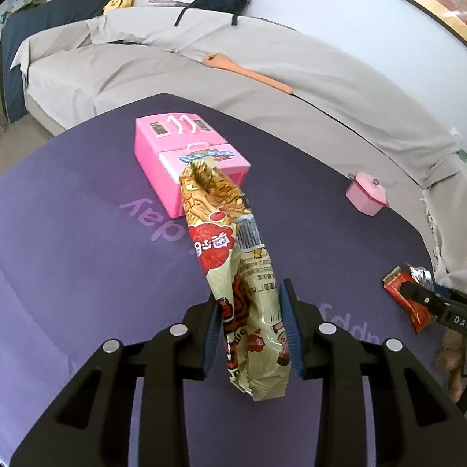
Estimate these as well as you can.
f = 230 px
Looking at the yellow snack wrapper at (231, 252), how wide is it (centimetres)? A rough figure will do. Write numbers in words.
three centimetres
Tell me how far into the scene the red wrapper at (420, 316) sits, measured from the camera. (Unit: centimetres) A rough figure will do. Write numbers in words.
twenty centimetres
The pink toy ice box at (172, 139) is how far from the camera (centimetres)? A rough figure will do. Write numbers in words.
seventeen centimetres
